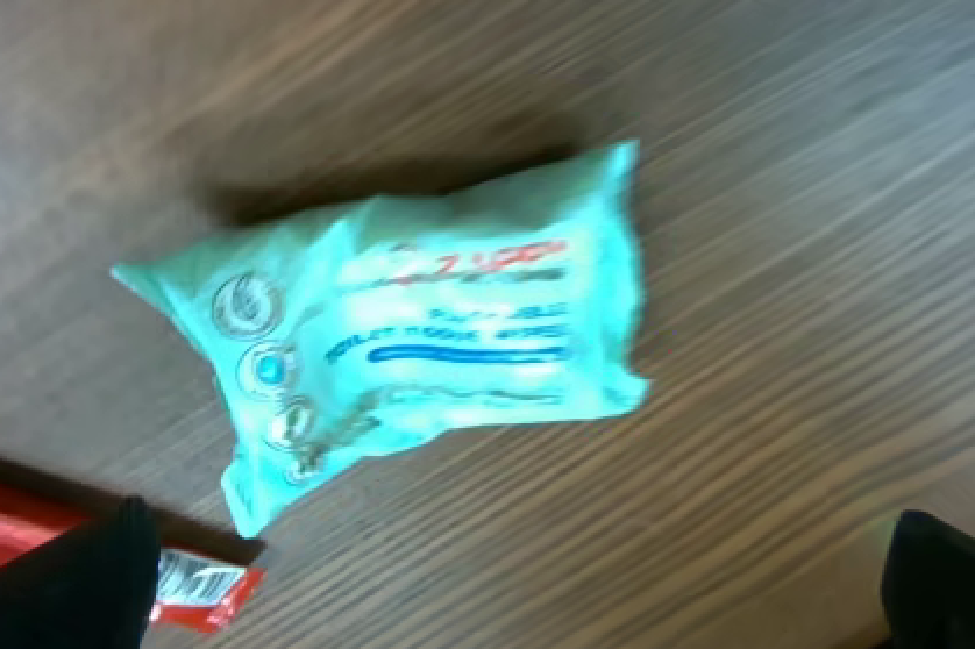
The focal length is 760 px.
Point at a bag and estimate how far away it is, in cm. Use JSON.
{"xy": [396, 319], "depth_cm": 18.3}
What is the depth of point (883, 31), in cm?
21.1
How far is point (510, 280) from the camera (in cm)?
17.8
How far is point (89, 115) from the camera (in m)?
0.172
